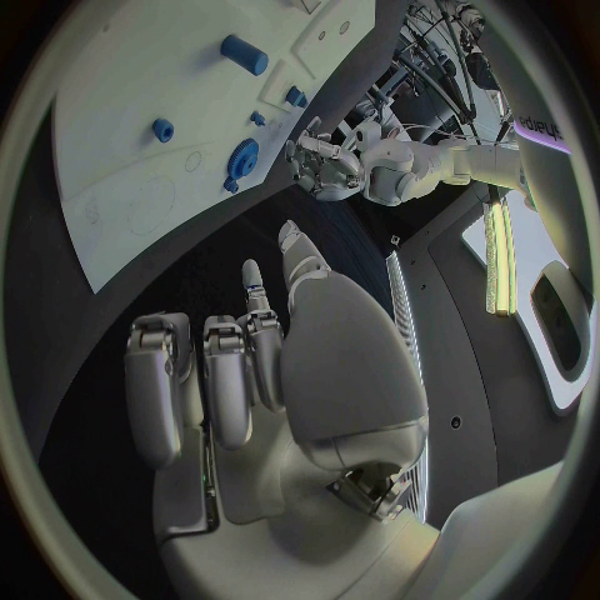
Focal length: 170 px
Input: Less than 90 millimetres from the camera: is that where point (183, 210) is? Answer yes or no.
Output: no
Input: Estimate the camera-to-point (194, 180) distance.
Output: approximately 174 millimetres
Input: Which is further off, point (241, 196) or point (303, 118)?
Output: point (241, 196)
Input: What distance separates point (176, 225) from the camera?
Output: approximately 200 millimetres
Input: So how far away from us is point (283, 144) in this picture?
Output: approximately 318 millimetres
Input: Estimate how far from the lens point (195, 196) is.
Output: approximately 198 millimetres
